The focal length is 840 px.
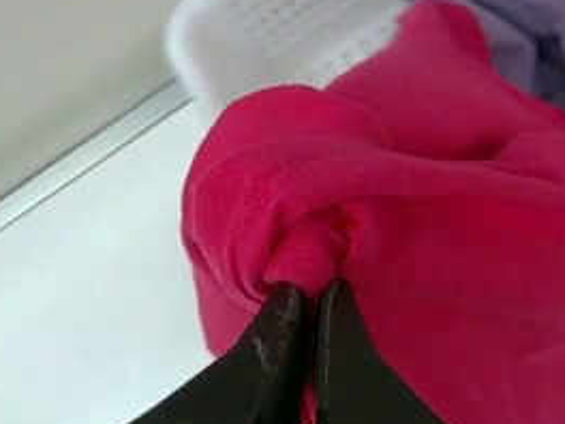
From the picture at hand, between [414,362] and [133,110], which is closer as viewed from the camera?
[414,362]

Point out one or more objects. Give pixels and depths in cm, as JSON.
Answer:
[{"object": "basket", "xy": [287, 3], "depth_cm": 56.5}]

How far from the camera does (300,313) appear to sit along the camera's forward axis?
0.13 m

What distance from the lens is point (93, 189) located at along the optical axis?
2.164 ft

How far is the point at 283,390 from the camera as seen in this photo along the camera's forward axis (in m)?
0.10

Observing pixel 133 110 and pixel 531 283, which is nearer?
pixel 531 283

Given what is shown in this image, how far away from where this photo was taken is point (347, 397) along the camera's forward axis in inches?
3.66

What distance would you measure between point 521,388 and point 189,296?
1.506 feet

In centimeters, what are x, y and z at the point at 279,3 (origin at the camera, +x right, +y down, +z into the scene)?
(-0.2, -14.0, 56.1)

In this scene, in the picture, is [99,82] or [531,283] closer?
[531,283]

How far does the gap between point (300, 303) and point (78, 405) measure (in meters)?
0.52

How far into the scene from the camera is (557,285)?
174 millimetres

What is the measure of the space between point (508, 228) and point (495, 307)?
0.02 m

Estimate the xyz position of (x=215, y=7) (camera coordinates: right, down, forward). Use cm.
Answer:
(-4.3, -13.1, 54.1)

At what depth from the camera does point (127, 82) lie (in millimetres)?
631

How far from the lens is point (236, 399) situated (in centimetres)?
9.3

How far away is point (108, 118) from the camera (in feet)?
2.17

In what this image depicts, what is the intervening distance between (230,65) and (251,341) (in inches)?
18.19
